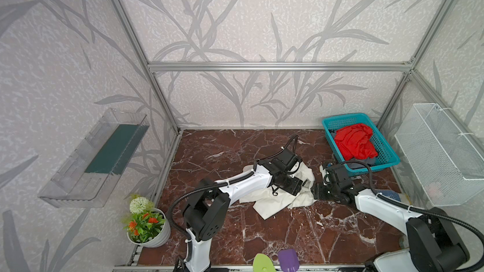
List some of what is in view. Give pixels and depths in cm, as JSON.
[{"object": "green toy shovel", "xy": [264, 271], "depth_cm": 76.3}, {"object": "pink object in wire basket", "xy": [432, 189], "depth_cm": 75.7}, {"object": "red t-shirt", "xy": [353, 142], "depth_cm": 103.1}, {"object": "aluminium frame crossbar", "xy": [390, 66], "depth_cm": 97.4}, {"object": "purple toy shovel", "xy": [288, 258], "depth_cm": 79.0}]
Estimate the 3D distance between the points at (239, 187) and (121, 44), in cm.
76.5
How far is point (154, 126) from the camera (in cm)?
107.4
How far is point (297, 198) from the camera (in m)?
0.926
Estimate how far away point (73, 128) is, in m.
0.625
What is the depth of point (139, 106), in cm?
94.6
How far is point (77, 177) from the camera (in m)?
0.635
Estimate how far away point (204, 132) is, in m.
1.234
